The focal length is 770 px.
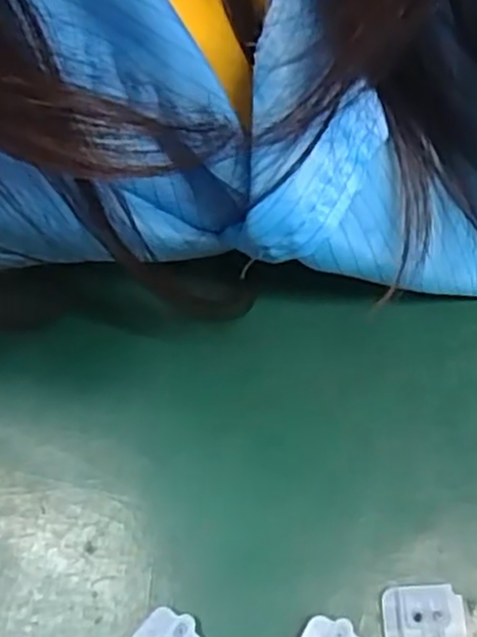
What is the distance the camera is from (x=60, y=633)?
22.1cm

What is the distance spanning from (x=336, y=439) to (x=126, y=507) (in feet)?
0.215

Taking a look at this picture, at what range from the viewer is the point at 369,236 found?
213 mm

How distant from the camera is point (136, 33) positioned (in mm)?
189

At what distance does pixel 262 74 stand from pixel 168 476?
123 millimetres

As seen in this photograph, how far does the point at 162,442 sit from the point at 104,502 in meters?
0.024

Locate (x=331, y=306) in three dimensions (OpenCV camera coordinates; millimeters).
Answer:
(30, -4, 248)

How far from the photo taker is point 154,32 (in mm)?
188

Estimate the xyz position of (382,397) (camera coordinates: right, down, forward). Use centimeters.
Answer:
(4.5, 2.4, 23.9)

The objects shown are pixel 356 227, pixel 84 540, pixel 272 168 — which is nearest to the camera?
pixel 272 168

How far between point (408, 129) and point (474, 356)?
78 mm

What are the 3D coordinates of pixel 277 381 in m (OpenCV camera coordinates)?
(0.013, 0.020, 0.244)

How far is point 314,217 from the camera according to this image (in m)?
0.201

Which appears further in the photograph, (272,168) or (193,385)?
(193,385)

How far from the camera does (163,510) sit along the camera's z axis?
0.236m

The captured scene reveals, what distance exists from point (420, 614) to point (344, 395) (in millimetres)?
65

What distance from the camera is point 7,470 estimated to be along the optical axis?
0.239 m

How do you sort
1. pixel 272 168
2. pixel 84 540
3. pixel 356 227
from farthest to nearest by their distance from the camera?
pixel 84 540 > pixel 356 227 > pixel 272 168

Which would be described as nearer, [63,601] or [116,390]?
[63,601]

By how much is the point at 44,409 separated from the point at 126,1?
4.94 inches

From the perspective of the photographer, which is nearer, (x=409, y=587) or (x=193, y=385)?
(x=409, y=587)

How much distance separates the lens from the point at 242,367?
24.6cm

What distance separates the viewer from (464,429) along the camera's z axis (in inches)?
9.22
